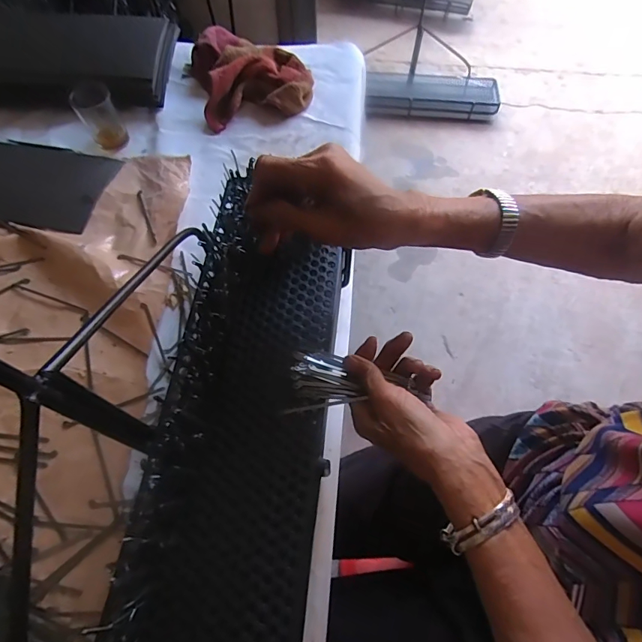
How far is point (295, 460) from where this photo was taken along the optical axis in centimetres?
35.1

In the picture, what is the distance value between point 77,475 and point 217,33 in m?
0.702

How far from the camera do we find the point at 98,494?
418mm

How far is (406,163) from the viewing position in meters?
1.507

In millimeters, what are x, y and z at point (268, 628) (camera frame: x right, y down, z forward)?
(-38, 219, 299)

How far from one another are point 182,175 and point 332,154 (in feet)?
1.202

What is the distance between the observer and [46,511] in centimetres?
41.1

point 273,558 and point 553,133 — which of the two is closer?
point 273,558

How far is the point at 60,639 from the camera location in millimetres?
362

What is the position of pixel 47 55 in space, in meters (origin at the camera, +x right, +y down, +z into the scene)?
(-0.469, -0.454, 0.719)

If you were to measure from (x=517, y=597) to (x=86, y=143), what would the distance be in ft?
2.469

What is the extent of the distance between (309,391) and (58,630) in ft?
0.985

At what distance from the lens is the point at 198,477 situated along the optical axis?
1.125 ft

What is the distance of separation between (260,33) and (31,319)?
1.461 metres

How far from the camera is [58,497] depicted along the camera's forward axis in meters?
0.417

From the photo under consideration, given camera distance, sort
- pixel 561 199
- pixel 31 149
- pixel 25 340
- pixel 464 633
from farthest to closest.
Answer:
1. pixel 31 149
2. pixel 25 340
3. pixel 464 633
4. pixel 561 199

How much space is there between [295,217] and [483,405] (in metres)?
0.958

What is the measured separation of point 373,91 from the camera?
61.63 inches

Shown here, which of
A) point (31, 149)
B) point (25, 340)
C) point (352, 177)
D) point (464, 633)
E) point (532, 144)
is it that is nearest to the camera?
point (352, 177)

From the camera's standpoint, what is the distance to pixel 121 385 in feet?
1.519

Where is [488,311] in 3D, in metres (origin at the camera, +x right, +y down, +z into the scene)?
(0.472, -0.026, 1.183)

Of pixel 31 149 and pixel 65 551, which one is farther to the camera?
pixel 31 149

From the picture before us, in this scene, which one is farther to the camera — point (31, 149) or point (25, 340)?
point (31, 149)
